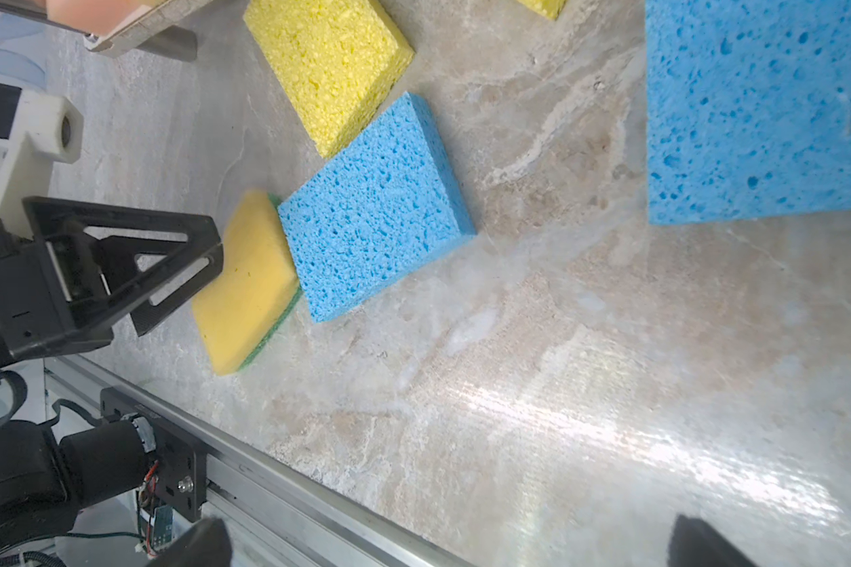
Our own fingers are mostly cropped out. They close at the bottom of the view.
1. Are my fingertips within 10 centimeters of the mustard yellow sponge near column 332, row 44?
No.
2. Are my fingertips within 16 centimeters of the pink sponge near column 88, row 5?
No.
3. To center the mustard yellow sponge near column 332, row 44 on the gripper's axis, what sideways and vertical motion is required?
7.3 centimeters left, 8.6 centimeters up.
